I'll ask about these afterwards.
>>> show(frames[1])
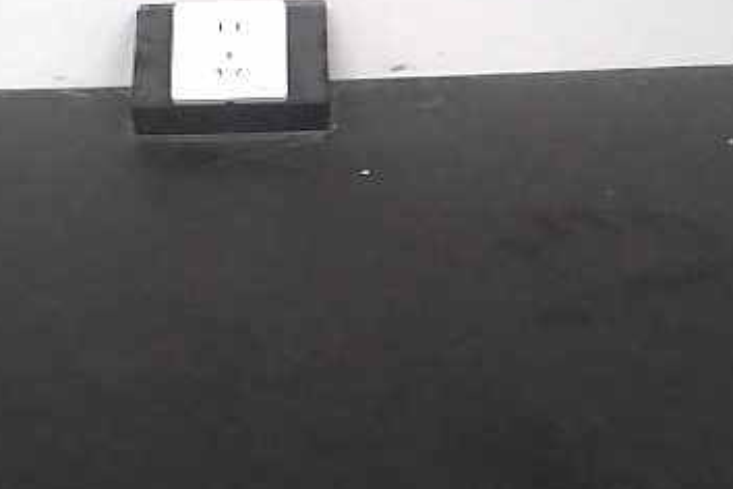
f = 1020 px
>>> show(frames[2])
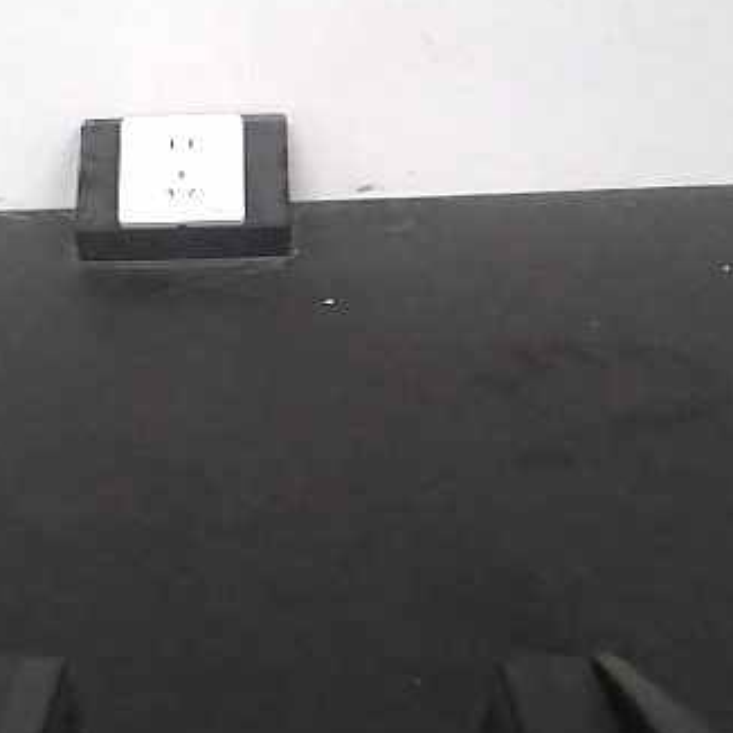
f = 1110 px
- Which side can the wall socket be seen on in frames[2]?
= left
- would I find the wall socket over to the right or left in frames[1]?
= left
